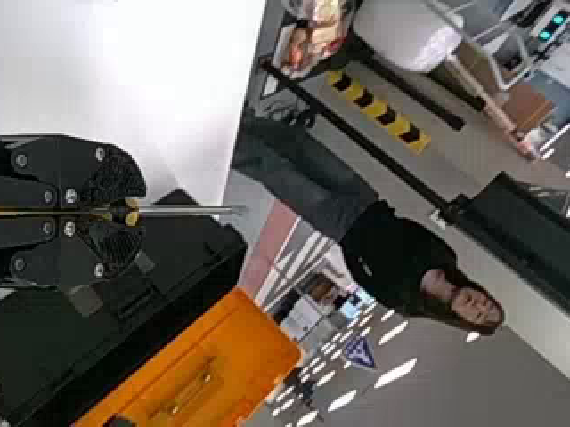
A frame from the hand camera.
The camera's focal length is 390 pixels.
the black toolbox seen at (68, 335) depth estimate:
45.3 centimetres.
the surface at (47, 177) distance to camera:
12.5 centimetres.
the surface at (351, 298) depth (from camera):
945.0 centimetres.
